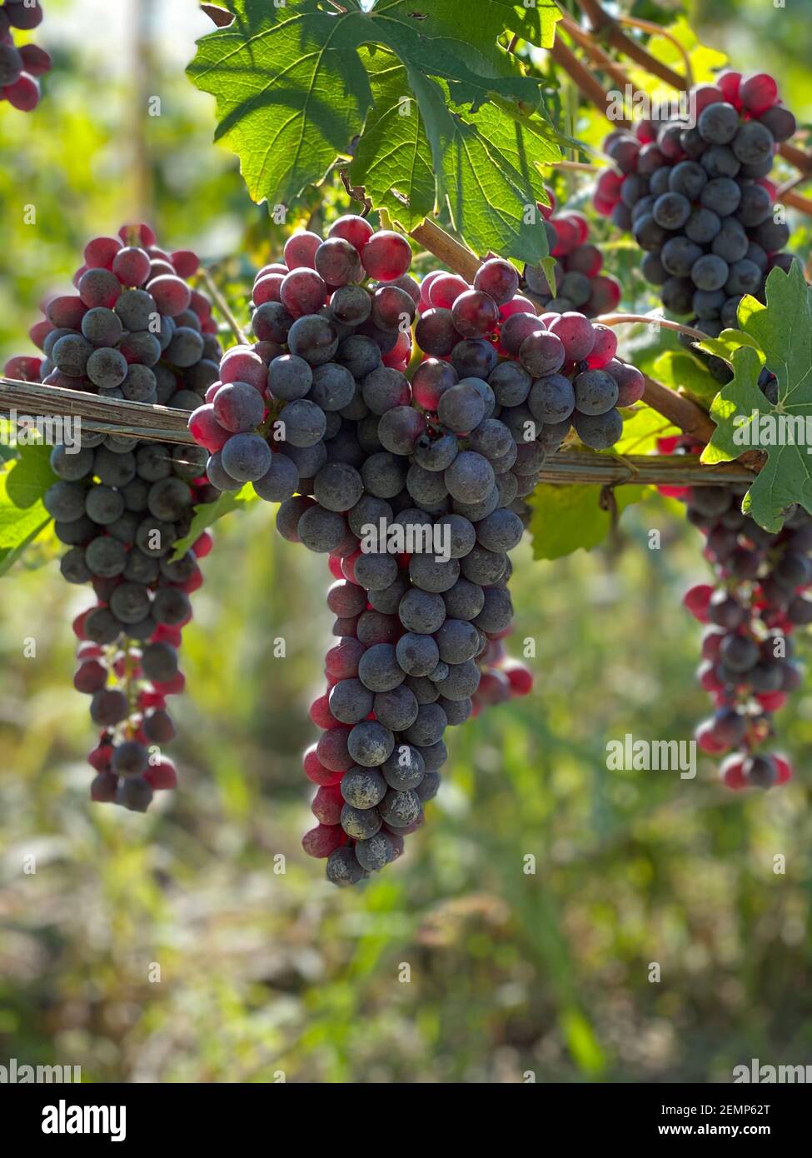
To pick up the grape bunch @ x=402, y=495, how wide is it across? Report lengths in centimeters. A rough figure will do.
The estimated width of the grape bunch @ x=402, y=495 is 14cm.
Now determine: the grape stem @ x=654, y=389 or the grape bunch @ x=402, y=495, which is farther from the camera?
Of the grape stem @ x=654, y=389 and the grape bunch @ x=402, y=495, the one sitting further away is the grape stem.
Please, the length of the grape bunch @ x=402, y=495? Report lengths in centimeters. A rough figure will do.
The estimate for the length of the grape bunch @ x=402, y=495 is 21cm.
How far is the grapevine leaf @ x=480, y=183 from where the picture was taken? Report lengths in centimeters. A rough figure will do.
The depth of the grapevine leaf @ x=480, y=183 is 55cm.
